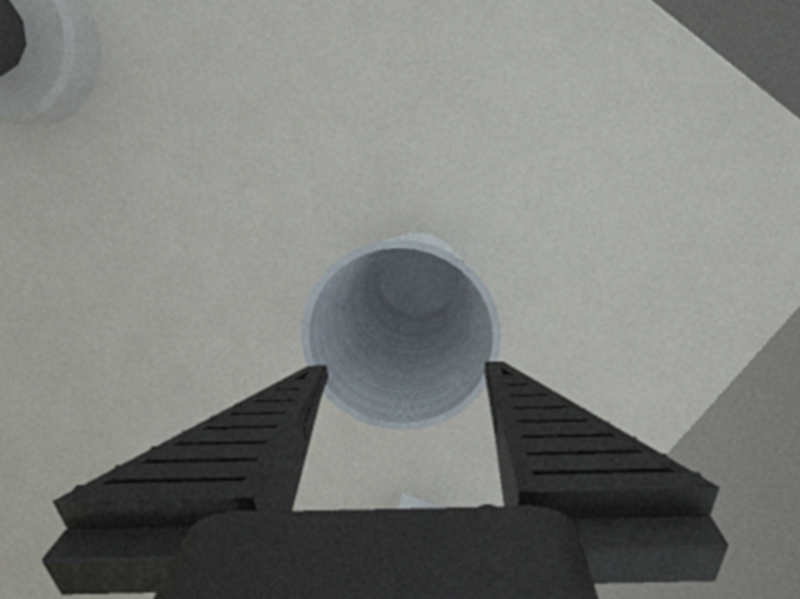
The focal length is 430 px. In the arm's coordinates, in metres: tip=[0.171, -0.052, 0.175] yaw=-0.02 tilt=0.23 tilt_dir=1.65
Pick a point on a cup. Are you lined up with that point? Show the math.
Cup: pixel (402, 332)
Where the gripper would land: (426, 269)
Gap right in the picture ≈ -0.012 m
Gap up in the picture ≈ -0.029 m
Picture right, in the arm's axes = (cos(yaw), sin(yaw)) = (cos(-0.02), sin(-0.02)) = (1.000, -0.020)
Picture up, in the arm's axes = (-sin(yaw), cos(yaw)) = (0.020, 1.000)
Move = gap right × picture right + gap up × picture up = -0.012 × (1.000, -0.020) + (-0.029) × (0.020, 1.000) = (-0.013, -0.029) m
New position = tip + move = (0.171, -0.052) + (-0.013, -0.029) = (0.158, -0.081) m
Length of the move = √((-0.013)² + (-0.029)²) = 0.032 m
Lined up (within 0.02 m)? 0.032 ≥ 0.02, so no
